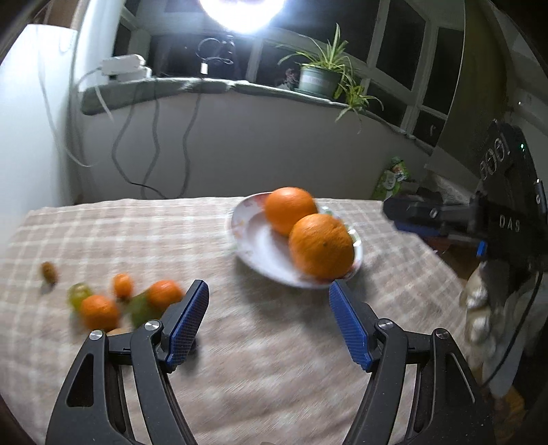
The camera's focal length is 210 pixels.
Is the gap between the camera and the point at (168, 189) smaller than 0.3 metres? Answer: no
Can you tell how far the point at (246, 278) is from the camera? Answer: around 23.1 centimetres
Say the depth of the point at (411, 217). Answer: around 11.7 centimetres
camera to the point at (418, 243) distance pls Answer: around 37.0 centimetres
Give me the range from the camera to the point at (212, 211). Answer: around 31.6 centimetres
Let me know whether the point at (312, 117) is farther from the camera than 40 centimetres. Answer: yes
